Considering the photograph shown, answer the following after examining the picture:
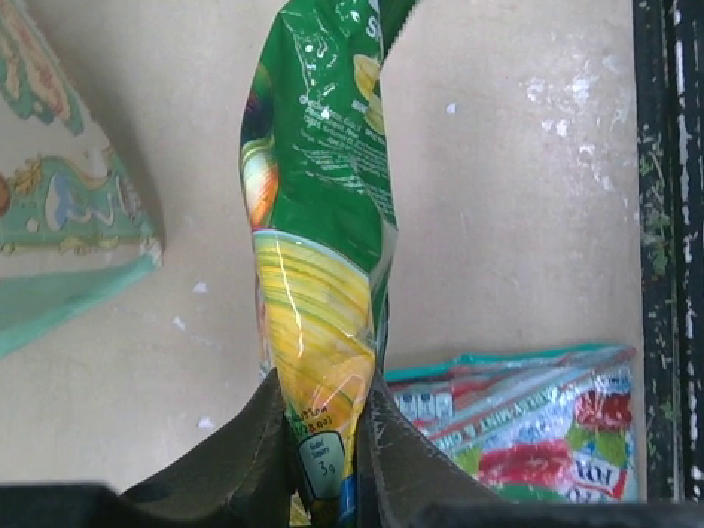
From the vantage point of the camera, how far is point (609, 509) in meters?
0.033

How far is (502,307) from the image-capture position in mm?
299

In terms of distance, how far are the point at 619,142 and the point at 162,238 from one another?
0.250 meters

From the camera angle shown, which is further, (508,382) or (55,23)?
(55,23)

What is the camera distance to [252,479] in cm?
7.8

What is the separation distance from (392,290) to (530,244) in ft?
0.250

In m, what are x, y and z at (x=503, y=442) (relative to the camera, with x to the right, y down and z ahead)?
(0.069, 0.081, 0.259)

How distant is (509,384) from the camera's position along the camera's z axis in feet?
0.877

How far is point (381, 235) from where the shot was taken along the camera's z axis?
124 mm

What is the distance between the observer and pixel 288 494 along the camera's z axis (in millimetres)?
103

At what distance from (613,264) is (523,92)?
103 millimetres

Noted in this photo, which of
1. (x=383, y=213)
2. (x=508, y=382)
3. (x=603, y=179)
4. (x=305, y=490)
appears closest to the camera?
(x=305, y=490)

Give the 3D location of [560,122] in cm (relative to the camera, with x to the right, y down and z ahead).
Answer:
(11.1, -7.5, 30.8)

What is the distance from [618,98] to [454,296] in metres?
0.137

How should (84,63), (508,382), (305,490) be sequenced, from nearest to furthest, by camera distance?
(305,490) → (508,382) → (84,63)

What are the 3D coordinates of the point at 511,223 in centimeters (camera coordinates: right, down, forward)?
(8.4, -2.1, 30.3)

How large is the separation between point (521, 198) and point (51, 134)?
0.224 m

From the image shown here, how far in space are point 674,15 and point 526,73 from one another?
0.276 ft

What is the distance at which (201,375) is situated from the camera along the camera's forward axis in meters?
0.306

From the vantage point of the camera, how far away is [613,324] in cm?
29.4

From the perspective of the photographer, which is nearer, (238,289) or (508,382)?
(508,382)

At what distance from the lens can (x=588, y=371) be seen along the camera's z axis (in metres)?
0.267
